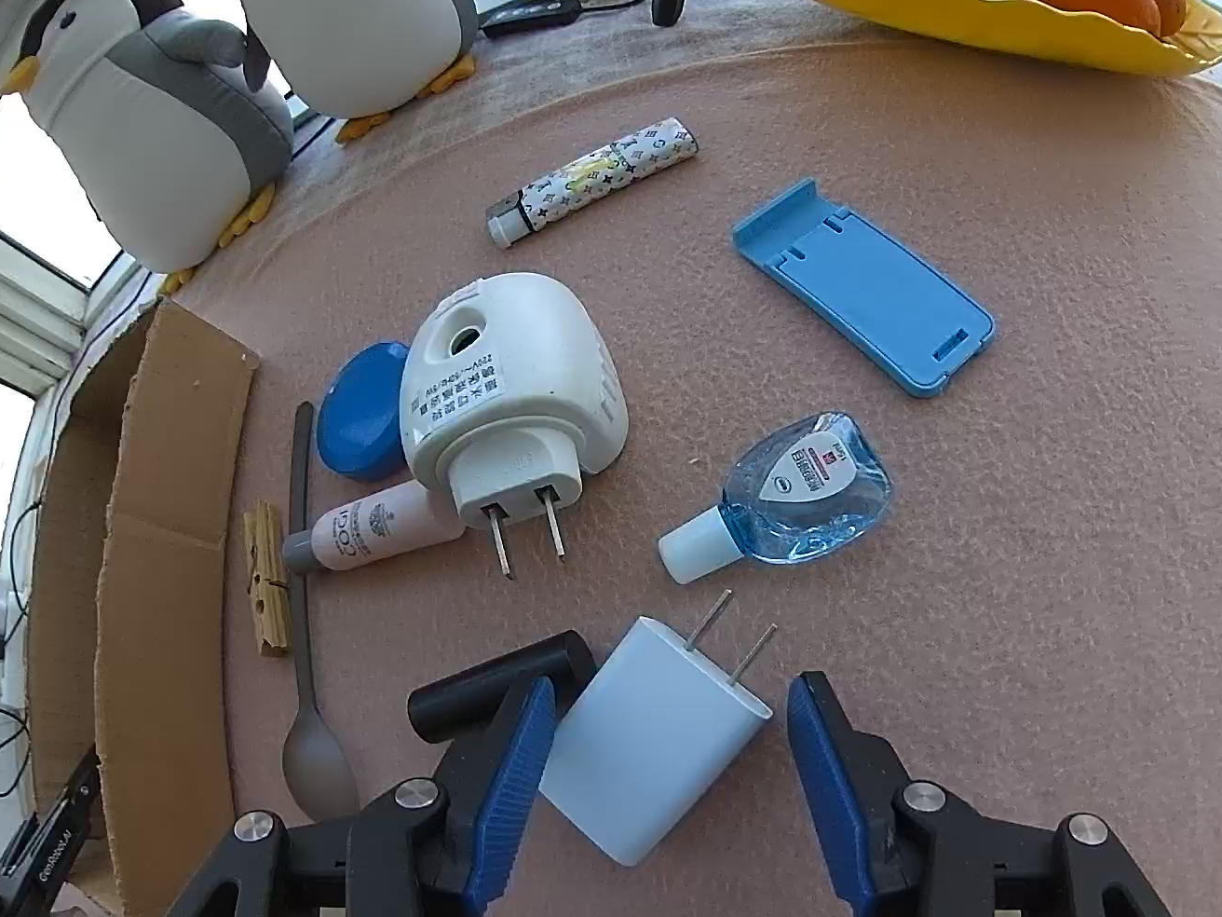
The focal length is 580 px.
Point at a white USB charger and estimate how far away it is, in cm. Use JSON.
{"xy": [656, 745], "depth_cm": 11.3}
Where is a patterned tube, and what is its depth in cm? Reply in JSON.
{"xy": [592, 179], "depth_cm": 17.6}
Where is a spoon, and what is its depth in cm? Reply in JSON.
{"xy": [320, 768], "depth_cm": 15.3}
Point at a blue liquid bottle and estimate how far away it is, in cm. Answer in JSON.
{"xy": [786, 499], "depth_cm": 12.6}
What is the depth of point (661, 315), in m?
0.165
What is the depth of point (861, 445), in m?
0.124
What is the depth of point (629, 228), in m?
0.178
